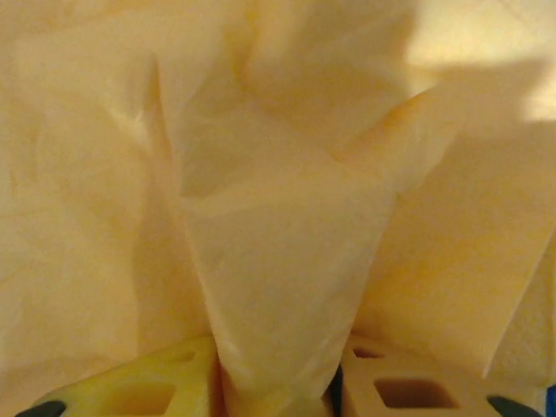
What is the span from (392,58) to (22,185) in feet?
0.257

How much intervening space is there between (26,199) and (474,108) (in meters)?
0.092

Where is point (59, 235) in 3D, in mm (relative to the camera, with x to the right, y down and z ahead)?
(-46, 6, 87)

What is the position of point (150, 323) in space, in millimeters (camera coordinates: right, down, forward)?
(-27, 24, 89)

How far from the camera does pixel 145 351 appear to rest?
3.50 inches

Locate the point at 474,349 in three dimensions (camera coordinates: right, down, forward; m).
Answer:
(0.038, 0.027, 0.081)

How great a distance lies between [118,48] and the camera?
7.6 centimetres

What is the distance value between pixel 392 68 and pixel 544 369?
0.214 feet

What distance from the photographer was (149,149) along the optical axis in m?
0.081

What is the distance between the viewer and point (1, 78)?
0.083 metres

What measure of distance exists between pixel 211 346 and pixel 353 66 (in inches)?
2.30

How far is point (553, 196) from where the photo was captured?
0.081 m

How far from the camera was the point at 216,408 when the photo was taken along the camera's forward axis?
7.5cm

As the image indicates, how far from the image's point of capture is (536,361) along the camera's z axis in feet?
0.272

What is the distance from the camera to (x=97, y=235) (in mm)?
87

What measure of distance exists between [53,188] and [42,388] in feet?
0.151

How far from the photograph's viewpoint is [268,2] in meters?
0.074

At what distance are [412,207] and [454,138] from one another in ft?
0.050
